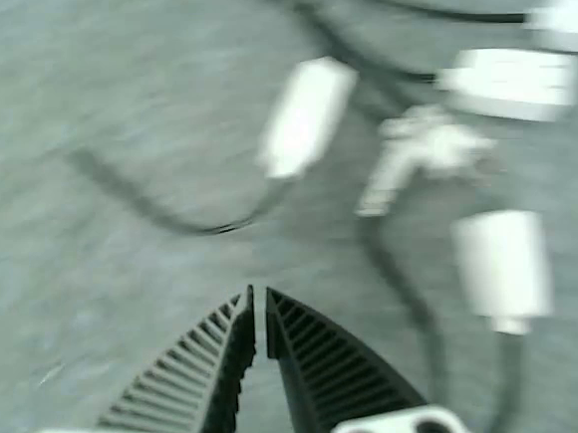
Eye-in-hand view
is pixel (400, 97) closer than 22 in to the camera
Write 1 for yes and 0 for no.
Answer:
1
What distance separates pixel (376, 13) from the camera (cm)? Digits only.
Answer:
25.7
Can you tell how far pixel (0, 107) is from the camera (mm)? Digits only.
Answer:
228
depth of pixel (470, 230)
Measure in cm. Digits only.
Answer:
23.6
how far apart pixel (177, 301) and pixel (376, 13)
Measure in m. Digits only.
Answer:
0.191
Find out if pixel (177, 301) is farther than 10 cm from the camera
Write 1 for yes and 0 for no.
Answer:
1
